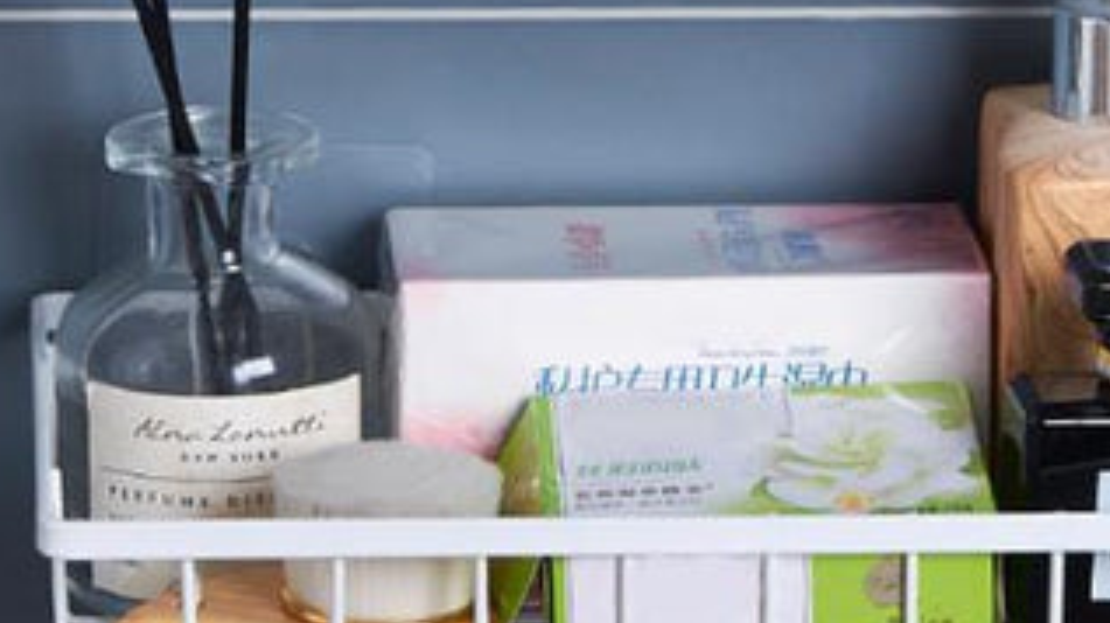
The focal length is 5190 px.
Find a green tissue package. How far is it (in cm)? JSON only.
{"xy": [758, 481], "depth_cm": 118.5}
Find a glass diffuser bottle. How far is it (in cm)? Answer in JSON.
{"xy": [204, 348], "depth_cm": 121.1}
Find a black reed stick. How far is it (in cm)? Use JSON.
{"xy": [159, 64], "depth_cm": 120.5}
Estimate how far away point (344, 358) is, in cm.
122.3
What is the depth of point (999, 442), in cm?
122.2
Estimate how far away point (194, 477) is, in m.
1.19
